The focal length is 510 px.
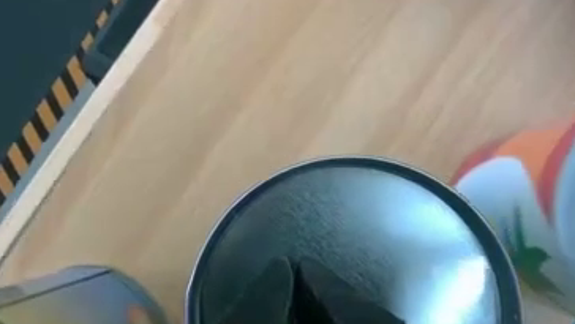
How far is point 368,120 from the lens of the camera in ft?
0.668

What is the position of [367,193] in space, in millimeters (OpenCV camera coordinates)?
(19, 8, 123)

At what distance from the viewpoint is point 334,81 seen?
0.205 m

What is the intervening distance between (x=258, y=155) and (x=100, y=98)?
0.239 ft

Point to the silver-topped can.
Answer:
[360,274]

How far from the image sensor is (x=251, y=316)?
0.075 m

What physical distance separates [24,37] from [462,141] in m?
1.260

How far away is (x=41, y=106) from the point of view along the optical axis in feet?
3.909

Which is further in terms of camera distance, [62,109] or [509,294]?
[62,109]

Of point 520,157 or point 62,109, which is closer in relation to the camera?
point 520,157

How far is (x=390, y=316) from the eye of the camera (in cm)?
7.7

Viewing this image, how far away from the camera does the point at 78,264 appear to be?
0.199 m

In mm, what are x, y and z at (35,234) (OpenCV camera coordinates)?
(-103, 30, 200)

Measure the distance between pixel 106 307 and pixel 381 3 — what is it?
0.499 feet

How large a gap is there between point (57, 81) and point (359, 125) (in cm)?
116.2

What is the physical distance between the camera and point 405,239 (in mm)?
121

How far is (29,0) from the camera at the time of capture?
121.2 cm

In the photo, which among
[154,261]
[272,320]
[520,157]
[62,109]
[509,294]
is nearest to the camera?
[272,320]
